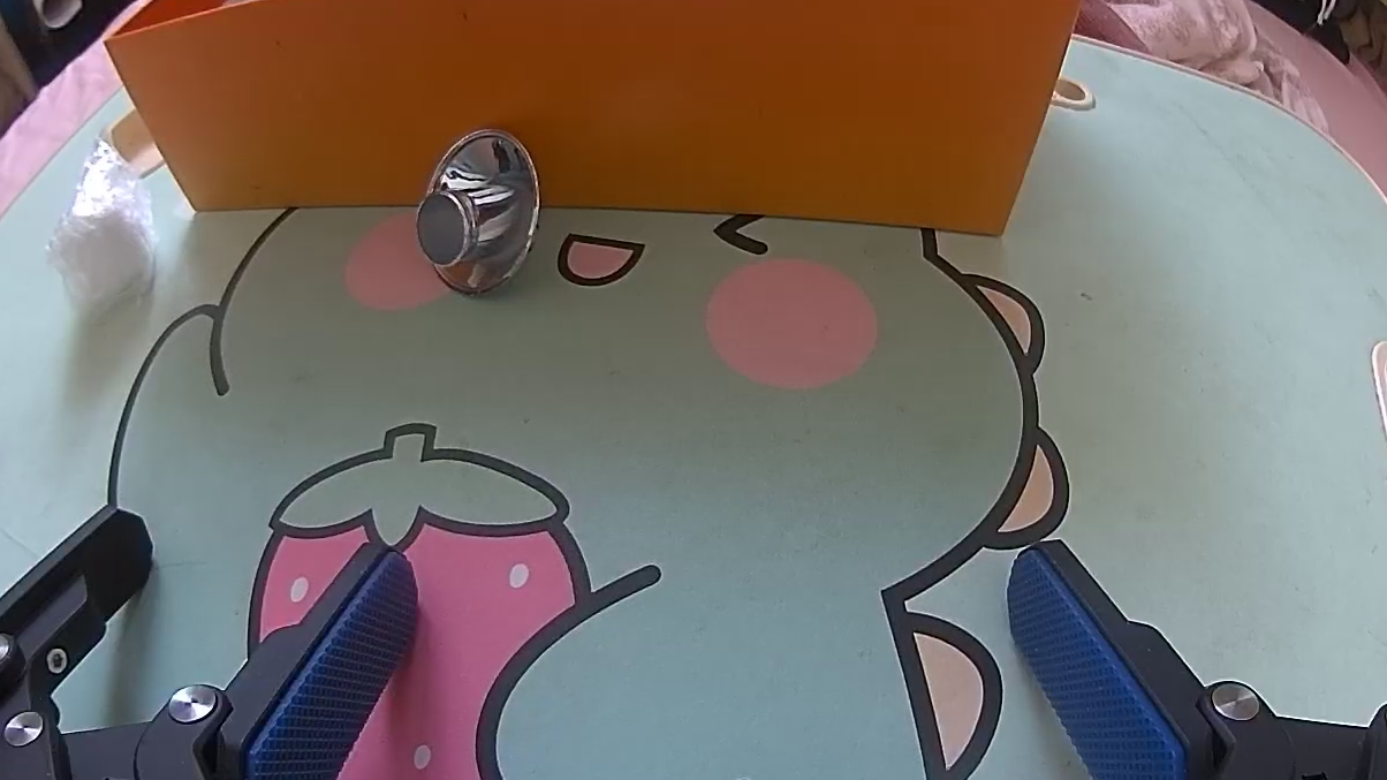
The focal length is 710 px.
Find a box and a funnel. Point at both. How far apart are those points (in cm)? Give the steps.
Box: at (595, 96), depth ≈ 15.6 cm
Funnel: at (479, 227), depth ≈ 15.1 cm
Gap in the image plane ≈ 4.0 cm
Depth gap = 15.6 - 15.1 = 0.5 cm
Straight-line distance = sqrt(gap in the image plane^2 + depth gap^2) = sqrt(4.0^2 + 0.5^2) = 4.0 cm
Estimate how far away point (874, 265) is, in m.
0.167
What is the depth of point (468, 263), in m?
0.154
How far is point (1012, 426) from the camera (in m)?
0.139
